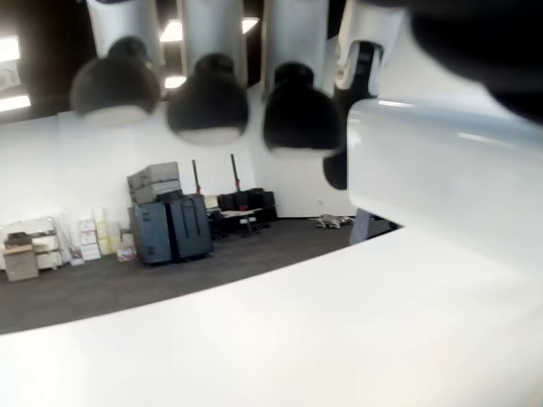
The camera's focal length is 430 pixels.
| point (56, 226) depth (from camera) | 4.84 m |
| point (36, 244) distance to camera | 4.53 m |
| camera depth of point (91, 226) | 5.09 m |
